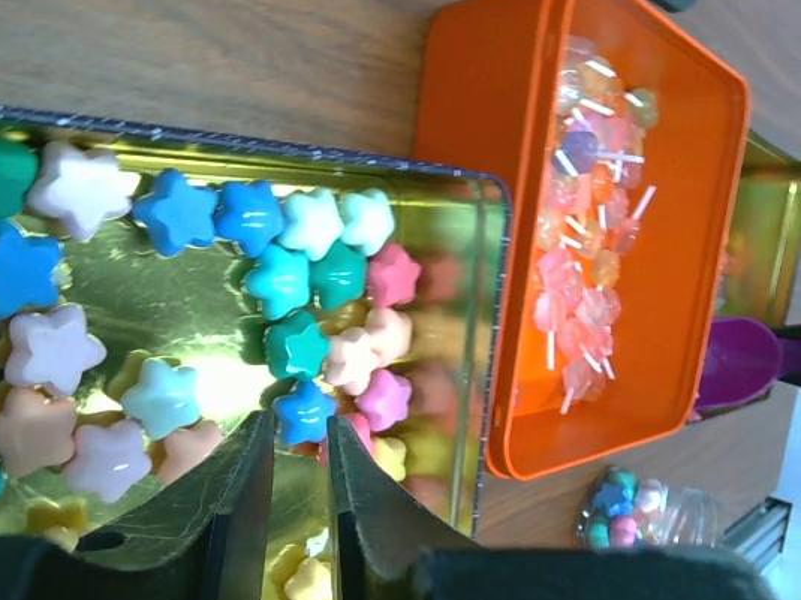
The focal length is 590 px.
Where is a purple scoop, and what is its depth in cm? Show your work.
Location: (743, 356)
Edges: (734, 404), (751, 319)
Size in the image = √((751 - 734)² + (404 - 319)²) = 87 px
Physical size ≈ 5.8 cm
Depth = focal length × physical size / size in the image = 590 × 5.8 / 87 = 39.3 cm
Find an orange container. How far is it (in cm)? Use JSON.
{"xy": [496, 42], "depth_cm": 20.1}
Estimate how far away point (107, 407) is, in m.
0.164
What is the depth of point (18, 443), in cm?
14.2
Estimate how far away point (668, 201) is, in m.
0.326
